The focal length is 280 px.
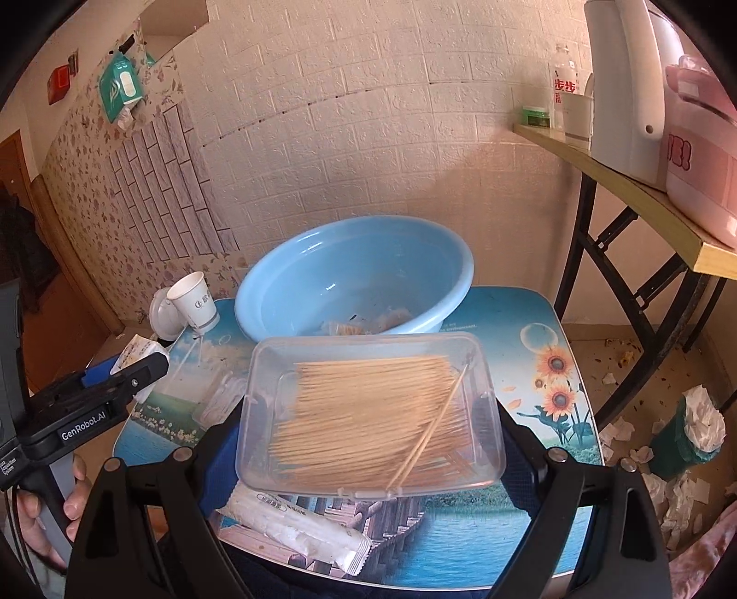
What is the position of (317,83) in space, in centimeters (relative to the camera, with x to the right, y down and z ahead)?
(-12.8, -57.6, 51.0)

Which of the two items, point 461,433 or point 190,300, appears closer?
point 461,433

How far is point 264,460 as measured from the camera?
8.8 centimetres

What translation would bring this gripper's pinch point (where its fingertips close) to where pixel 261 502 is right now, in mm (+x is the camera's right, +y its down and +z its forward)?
(-94, 124, 63)

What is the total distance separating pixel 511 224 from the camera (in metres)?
0.68

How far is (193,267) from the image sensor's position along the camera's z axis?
103.9 cm

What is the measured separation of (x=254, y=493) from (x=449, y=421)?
0.21 m

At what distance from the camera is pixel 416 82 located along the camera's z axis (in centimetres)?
47.9

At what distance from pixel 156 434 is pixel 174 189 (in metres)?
0.92

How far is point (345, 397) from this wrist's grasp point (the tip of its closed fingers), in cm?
2.7

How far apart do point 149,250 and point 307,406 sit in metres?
1.42

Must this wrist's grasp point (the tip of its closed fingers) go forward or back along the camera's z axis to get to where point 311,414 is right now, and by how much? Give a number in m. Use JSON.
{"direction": "back", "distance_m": 0.028}

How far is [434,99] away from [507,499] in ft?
2.41

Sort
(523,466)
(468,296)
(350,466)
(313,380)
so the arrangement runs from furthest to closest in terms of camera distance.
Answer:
(468,296), (313,380), (350,466), (523,466)

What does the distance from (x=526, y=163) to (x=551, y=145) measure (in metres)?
0.27

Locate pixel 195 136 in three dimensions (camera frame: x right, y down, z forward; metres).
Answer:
(-0.548, -0.569, 0.631)

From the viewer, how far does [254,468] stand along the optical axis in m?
0.08

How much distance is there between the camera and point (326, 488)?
82 millimetres

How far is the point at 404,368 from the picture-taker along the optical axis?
0.11m

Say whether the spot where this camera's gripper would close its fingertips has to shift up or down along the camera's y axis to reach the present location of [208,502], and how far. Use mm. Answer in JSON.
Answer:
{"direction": "down", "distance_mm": 17}

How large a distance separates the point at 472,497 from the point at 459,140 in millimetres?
699

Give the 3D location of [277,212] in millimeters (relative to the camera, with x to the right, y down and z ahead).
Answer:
(-282, -322, 800)

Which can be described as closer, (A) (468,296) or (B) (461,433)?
(B) (461,433)

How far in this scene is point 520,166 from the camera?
562 millimetres

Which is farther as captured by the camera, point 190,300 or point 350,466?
point 190,300

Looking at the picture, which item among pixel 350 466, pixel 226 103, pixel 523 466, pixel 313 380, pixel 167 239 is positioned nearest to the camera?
pixel 523 466

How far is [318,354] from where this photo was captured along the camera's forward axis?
11.5cm
